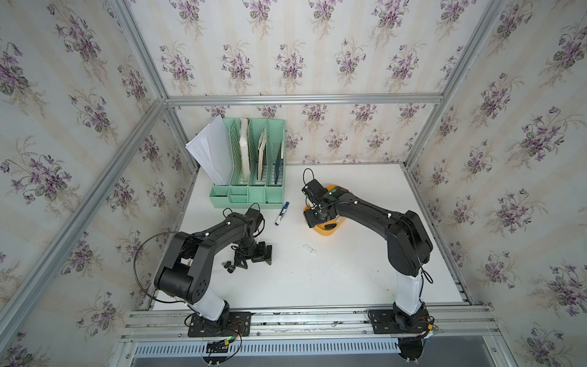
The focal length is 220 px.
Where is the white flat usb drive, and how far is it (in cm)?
(334, 249), 92.3 cm
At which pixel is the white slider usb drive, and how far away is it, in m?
(292, 273), 0.859 m
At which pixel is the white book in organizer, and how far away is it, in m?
(244, 139), 0.945 m
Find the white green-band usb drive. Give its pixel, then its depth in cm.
(312, 242), 93.0 cm
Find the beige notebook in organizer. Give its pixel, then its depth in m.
(262, 141), 1.030 m
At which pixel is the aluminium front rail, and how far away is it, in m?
(469, 320), 0.769 m
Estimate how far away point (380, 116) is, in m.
1.07
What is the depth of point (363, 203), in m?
0.61
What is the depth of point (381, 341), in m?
0.72
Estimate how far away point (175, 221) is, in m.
1.06
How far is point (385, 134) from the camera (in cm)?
114.9
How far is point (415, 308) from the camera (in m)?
0.63
